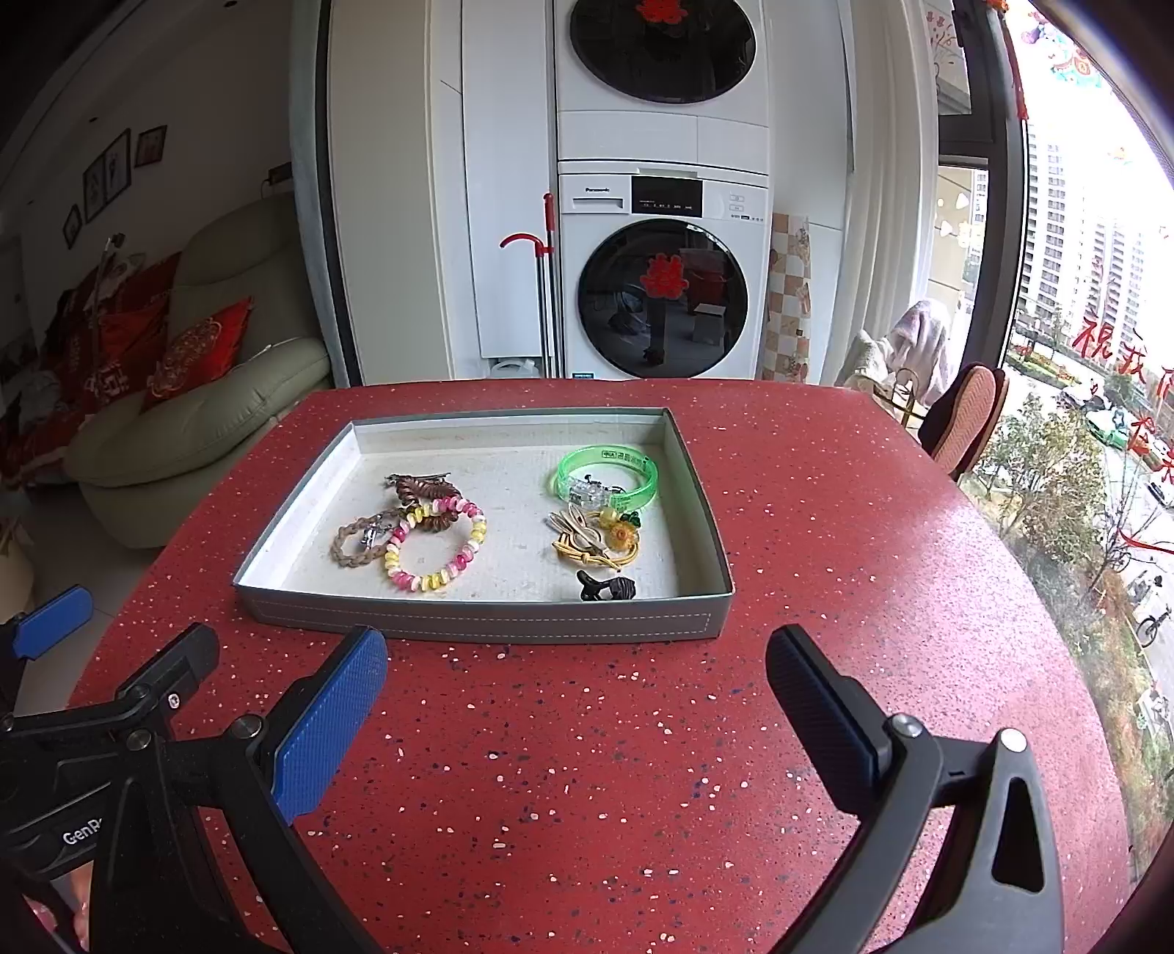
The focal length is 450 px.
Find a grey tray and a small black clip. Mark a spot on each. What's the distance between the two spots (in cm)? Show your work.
Grey tray: at (485, 621), depth ~ 21.9 cm
Small black clip: at (615, 585), depth ~ 23.4 cm
Offset across the image ~ 6.8 cm
Depth offset = 23.4 - 21.9 = 1.5 cm
Distance = sqrt(offset across the image**2 + depth offset**2) = sqrt(6.8**2 + 1.5**2) = 7.0 cm
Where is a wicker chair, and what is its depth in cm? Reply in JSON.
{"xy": [910, 401], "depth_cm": 73.9}
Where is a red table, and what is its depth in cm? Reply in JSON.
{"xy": [588, 771], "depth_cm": 17.6}
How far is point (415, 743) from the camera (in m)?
0.18
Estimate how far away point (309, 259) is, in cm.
88.6
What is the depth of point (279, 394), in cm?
84.1
